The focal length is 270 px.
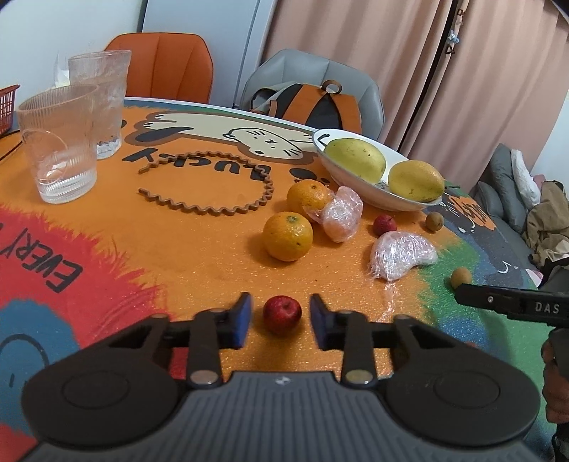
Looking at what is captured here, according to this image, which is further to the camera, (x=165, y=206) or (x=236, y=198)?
(x=236, y=198)

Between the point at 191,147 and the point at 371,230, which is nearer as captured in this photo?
the point at 371,230

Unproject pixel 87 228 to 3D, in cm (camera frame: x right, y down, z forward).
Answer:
(-16.1, -0.6, 17.6)

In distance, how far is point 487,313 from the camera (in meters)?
0.225

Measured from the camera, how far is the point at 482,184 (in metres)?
1.648

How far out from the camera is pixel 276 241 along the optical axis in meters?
0.192

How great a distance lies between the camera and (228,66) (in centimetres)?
90.1

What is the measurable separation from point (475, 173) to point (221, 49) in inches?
77.85

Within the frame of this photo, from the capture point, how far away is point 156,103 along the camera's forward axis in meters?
0.440

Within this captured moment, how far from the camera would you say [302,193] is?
238 mm

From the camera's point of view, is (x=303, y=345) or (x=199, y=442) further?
(x=303, y=345)

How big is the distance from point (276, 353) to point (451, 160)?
1985 millimetres

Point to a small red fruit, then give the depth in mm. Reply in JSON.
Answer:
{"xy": [282, 314], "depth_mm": 153}

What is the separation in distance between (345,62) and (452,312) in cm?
150.3

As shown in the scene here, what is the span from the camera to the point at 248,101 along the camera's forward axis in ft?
2.491

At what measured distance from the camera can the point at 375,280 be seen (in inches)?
8.69

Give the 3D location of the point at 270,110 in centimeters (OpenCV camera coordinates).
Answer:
(-3.1, -35.9, 69.7)

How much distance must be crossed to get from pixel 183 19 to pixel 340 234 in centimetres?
111.0
